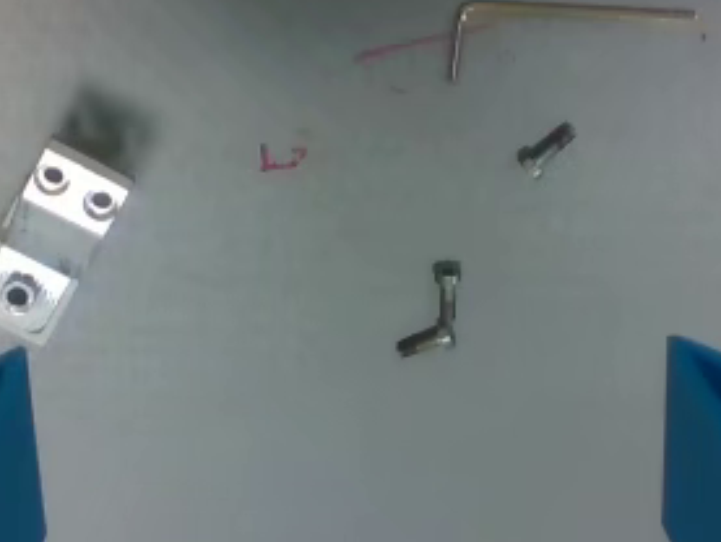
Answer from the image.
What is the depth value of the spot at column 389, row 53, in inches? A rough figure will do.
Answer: Approximately 15 in.
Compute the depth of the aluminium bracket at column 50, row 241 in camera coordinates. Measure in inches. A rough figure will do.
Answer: Approximately 14 in.
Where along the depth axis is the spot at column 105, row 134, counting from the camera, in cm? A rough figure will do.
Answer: Approximately 38 cm.
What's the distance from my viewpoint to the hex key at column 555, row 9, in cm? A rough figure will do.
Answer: Approximately 37 cm.
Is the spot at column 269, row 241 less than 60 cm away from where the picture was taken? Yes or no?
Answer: Yes.
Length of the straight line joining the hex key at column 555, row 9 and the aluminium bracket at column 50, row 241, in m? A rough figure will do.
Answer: Approximately 0.13 m.
